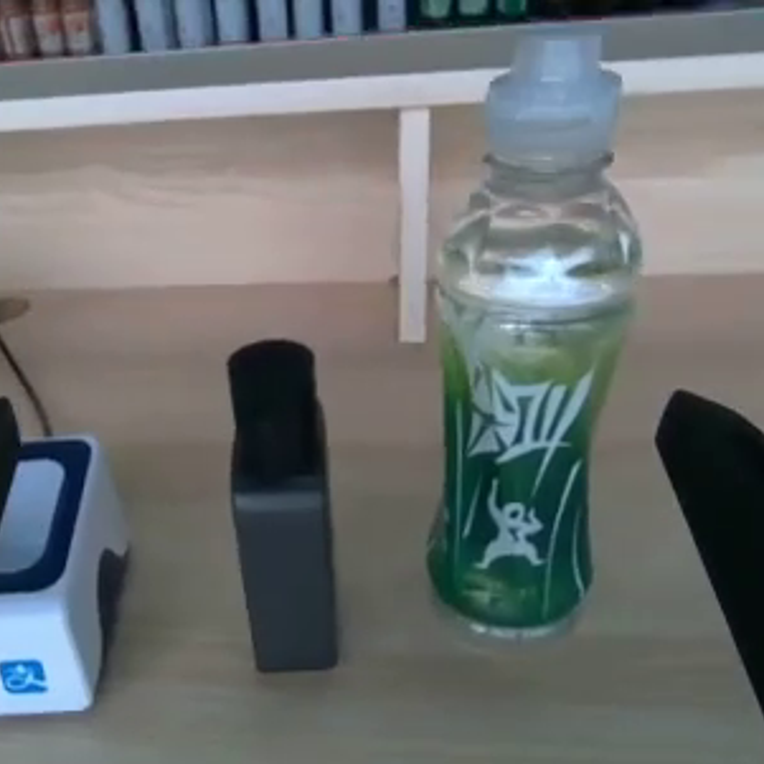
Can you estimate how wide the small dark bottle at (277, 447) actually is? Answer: 33 millimeters.
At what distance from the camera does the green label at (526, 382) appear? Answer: 284 millimeters.
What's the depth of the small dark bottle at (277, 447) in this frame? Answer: 297 millimeters.
